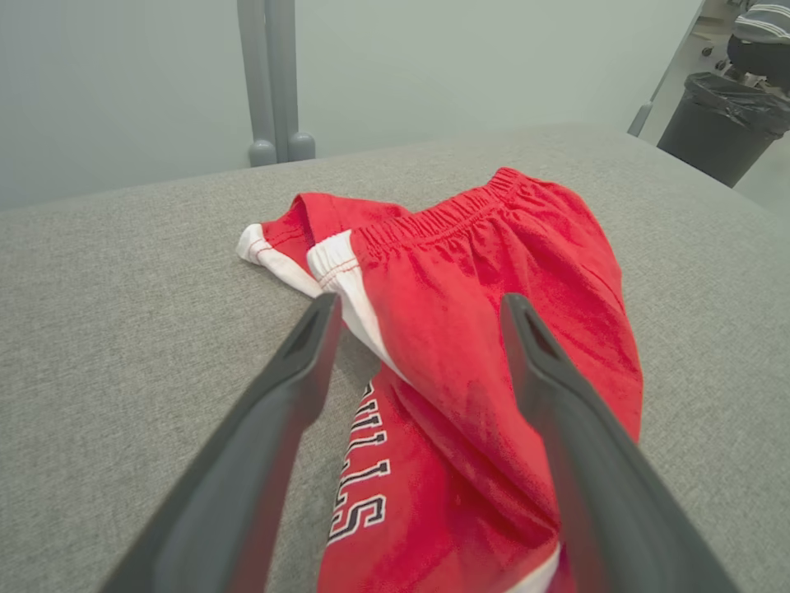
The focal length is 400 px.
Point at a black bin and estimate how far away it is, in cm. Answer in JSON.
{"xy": [731, 118], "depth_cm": 93.3}
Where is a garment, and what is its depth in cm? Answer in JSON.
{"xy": [446, 507], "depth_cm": 13.9}
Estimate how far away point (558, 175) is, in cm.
39.2
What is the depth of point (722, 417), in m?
0.22
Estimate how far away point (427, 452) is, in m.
0.15
